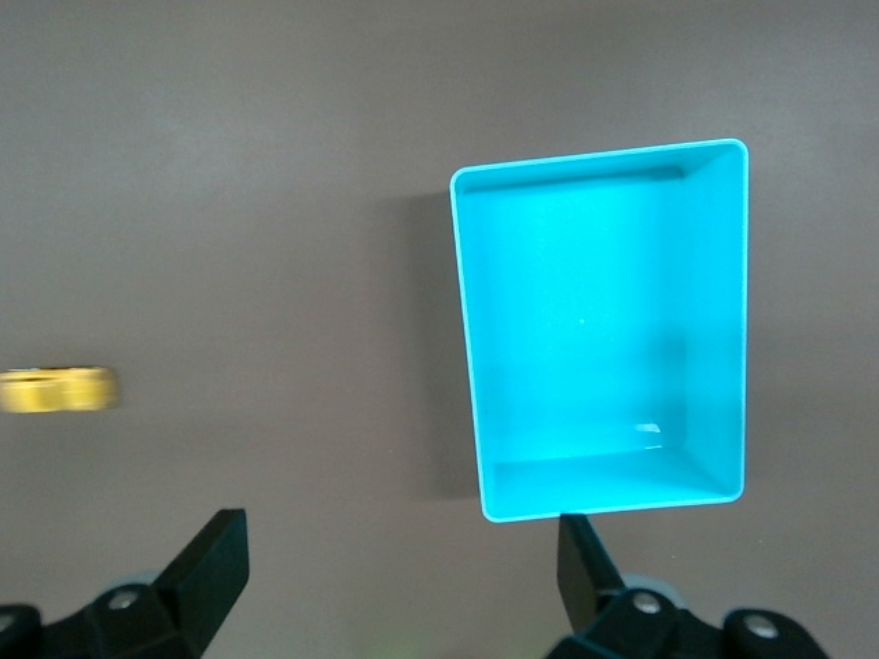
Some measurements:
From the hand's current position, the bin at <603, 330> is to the right.
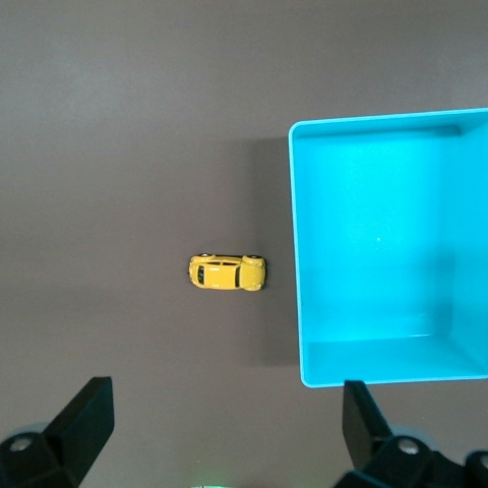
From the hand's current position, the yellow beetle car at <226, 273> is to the left.
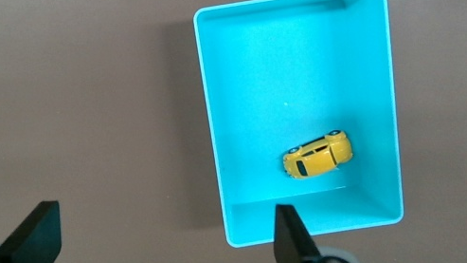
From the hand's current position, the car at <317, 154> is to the right.
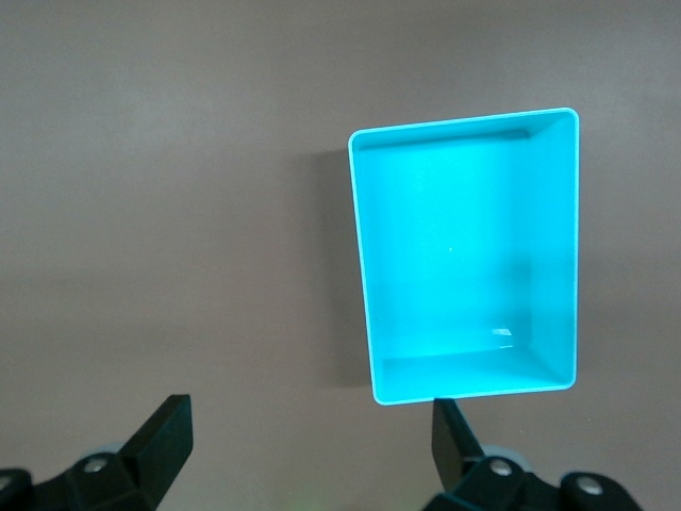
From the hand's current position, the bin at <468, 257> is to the right.
